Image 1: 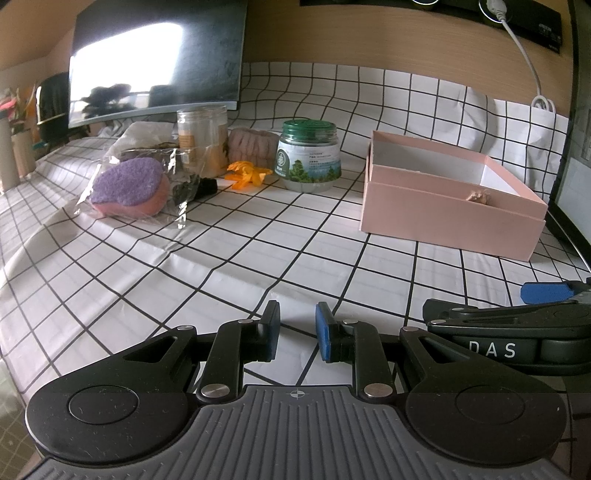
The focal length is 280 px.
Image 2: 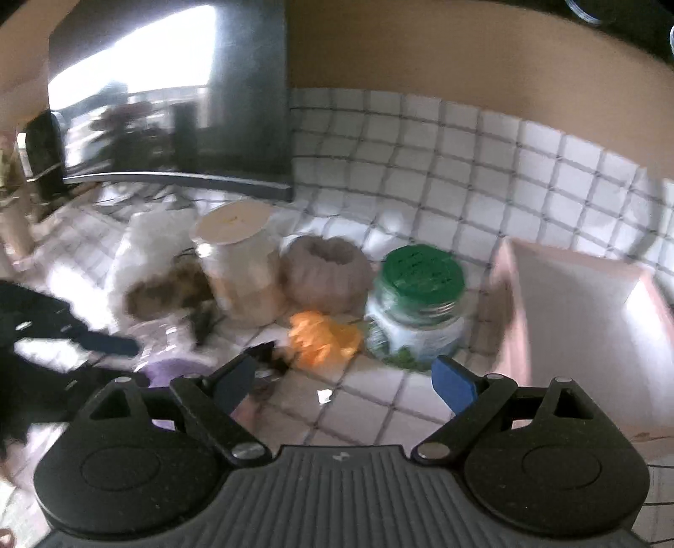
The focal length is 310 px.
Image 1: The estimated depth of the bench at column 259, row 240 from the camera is 25.5 centimetres.
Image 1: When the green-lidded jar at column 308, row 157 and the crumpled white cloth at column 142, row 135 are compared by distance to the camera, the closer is the green-lidded jar.
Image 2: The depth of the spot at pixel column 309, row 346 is 26.5 centimetres.
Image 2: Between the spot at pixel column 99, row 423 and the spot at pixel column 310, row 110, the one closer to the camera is the spot at pixel column 99, row 423.
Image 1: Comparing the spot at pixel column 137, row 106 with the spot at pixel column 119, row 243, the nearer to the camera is the spot at pixel column 119, row 243.
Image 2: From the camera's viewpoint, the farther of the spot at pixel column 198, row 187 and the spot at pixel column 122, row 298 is the spot at pixel column 198, row 187.
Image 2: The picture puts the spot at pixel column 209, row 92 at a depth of 27.8 centimetres.
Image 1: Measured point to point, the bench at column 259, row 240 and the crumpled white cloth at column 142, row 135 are 34.2 centimetres apart.
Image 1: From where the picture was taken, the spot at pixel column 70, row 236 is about 25.3 centimetres away.
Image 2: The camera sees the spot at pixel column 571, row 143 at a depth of 24.6 centimetres.
